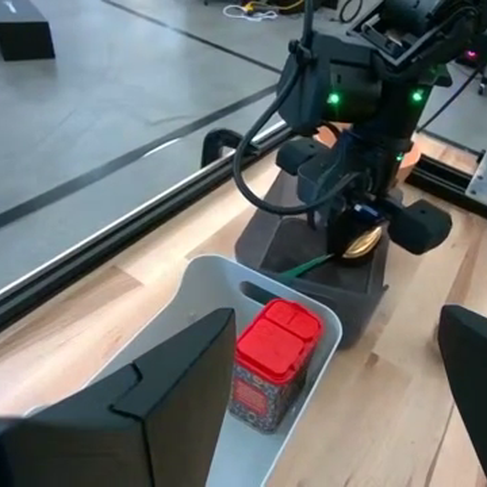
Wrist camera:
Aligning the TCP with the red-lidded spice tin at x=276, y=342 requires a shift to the left.
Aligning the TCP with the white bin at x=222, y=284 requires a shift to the left.
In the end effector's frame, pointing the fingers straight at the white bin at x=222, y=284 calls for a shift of 7.9 cm to the left and 10.6 cm down.
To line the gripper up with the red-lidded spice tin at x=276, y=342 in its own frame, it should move 2.7 cm to the left and 11.3 cm down.
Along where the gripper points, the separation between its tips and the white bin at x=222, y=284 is 25.3 cm.
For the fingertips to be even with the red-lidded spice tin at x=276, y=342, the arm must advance 17.0 cm.
